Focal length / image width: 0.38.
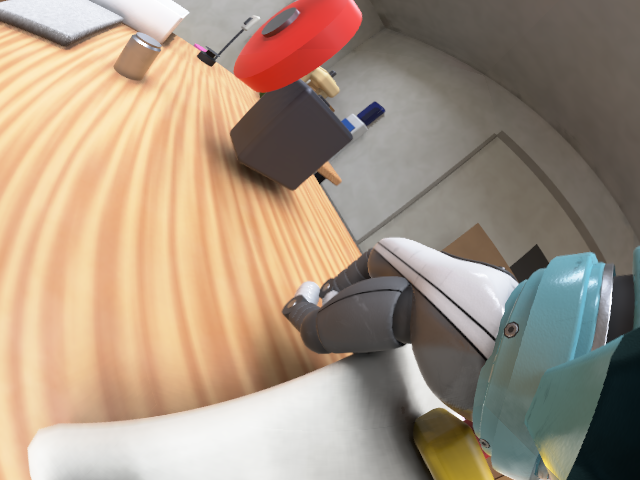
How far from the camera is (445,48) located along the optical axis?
345.9 centimetres

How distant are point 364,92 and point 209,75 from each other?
500.9cm

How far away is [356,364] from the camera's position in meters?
0.090

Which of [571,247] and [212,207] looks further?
[571,247]

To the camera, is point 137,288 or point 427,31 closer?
point 137,288

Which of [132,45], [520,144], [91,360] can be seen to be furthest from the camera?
[520,144]

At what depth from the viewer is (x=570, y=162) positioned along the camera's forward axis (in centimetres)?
214.5

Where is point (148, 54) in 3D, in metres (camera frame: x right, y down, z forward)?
(-0.233, -0.252, 0.201)

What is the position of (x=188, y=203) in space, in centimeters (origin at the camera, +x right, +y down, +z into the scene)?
(-12.1, -3.4, 20.0)

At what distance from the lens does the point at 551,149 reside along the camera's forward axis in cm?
235.3

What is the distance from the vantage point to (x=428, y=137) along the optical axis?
3588 mm

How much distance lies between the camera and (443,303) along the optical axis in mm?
62

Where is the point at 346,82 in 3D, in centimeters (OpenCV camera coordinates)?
(62.4, -371.2, 487.5)

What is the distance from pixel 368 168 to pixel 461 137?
1736 millimetres

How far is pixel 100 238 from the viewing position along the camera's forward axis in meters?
0.108

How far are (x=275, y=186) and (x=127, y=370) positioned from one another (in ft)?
1.150

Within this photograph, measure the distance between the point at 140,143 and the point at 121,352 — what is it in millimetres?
197

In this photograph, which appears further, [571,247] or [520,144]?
[520,144]

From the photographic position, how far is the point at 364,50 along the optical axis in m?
4.818

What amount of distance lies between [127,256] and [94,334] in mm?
57

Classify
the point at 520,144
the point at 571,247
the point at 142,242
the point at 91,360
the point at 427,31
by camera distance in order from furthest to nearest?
the point at 427,31
the point at 520,144
the point at 571,247
the point at 142,242
the point at 91,360

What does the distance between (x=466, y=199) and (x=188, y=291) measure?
370.8cm

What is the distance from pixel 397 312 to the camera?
79mm
